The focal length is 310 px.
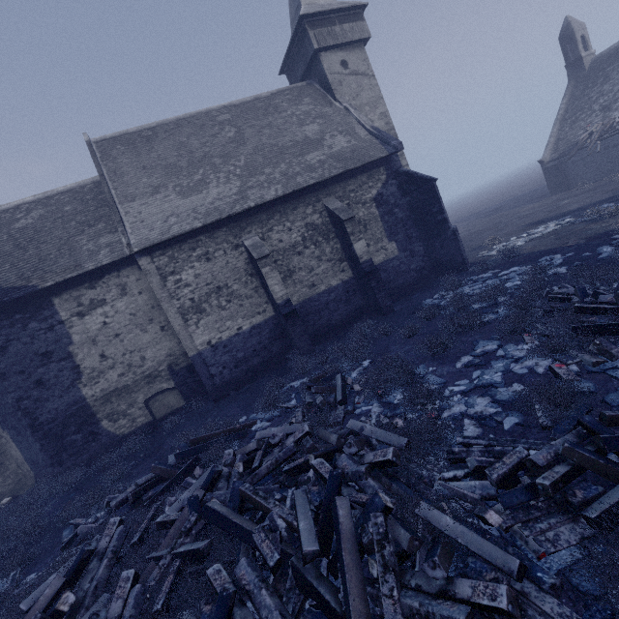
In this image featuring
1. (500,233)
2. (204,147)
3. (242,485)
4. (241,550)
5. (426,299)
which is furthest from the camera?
(500,233)

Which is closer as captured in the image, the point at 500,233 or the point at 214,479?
the point at 214,479

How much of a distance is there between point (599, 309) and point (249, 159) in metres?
14.3

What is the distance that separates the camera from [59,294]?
11953 millimetres

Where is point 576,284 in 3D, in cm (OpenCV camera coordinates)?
(714, -66, 826)

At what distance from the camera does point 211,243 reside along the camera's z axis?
13094 millimetres

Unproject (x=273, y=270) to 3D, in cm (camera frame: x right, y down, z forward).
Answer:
(-152, -164, 1294)

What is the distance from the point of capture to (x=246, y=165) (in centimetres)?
1472

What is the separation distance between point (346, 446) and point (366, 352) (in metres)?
5.63

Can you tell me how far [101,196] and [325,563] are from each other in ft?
54.5

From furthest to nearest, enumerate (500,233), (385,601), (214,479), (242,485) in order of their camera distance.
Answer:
(500,233) → (214,479) → (242,485) → (385,601)

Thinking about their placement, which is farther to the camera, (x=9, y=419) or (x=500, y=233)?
(x=500, y=233)

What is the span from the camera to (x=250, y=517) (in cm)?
548

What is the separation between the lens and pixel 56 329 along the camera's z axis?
11.9 m

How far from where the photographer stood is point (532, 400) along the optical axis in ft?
17.2

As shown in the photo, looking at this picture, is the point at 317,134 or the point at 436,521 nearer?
the point at 436,521

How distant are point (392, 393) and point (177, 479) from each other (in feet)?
18.3

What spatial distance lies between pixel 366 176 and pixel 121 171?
37.5 ft

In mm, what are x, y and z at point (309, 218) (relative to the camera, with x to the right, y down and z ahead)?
(23, -4270, 14461)

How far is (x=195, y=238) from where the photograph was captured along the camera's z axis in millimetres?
12898

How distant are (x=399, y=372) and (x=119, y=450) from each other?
11895 millimetres

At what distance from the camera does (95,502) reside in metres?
8.74

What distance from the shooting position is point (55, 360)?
11.9 meters
